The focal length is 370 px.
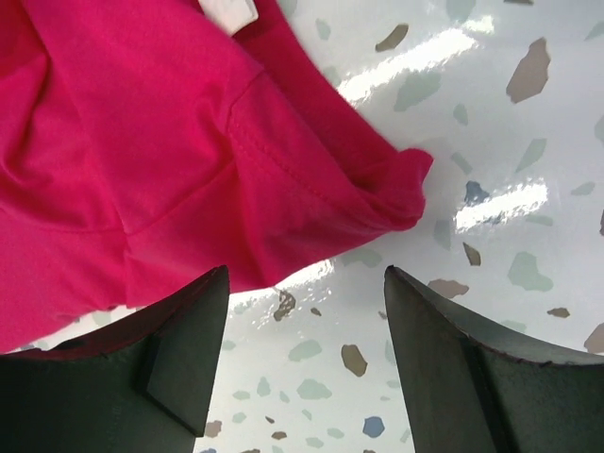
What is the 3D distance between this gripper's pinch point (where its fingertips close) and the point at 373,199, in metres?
0.04

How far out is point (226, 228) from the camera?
16.8 cm

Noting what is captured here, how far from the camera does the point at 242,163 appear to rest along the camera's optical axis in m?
0.15

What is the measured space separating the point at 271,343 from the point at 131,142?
0.13 m

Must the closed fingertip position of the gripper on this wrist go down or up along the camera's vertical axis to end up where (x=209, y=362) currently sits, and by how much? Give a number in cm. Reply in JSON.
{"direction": "down", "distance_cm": 2.5}

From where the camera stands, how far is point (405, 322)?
0.12m

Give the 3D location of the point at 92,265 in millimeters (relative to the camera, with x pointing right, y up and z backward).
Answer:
(-117, -18, -198)

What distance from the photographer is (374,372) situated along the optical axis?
199mm

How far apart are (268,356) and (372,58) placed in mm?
162

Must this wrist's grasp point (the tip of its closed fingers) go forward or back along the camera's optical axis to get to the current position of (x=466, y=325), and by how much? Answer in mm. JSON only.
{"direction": "back", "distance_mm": 60}

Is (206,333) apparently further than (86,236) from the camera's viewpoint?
No

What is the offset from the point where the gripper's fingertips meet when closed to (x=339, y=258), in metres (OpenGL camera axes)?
(0.016, 0.005, -0.033)

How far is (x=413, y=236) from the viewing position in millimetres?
171

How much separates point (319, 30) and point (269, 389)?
0.19 metres

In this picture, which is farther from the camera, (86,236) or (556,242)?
(86,236)

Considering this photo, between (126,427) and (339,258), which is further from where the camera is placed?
(339,258)

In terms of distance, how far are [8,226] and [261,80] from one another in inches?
7.39

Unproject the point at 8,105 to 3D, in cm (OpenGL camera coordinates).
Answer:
(-14.7, 6.2, -17.9)

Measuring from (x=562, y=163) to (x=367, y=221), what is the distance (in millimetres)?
82

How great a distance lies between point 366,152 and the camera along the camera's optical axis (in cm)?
15.9

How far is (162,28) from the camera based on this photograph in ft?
0.50

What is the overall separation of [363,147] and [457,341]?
0.10m

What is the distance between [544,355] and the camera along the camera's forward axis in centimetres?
6.9

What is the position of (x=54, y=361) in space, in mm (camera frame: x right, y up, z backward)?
(-34, -17, -49)

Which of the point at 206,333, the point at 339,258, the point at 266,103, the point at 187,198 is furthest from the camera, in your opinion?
the point at 339,258

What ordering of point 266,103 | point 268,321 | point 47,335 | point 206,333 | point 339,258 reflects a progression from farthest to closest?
point 47,335 > point 268,321 > point 339,258 > point 266,103 > point 206,333

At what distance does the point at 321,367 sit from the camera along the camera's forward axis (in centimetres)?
20.6
